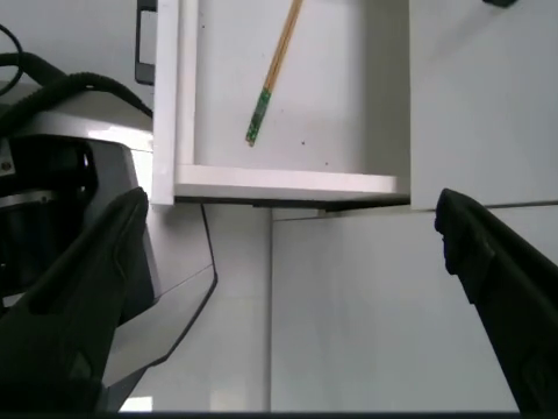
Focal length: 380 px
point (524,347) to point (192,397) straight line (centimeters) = 85.6
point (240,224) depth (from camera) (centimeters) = 84.7
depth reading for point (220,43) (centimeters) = 48.1
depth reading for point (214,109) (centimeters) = 47.6
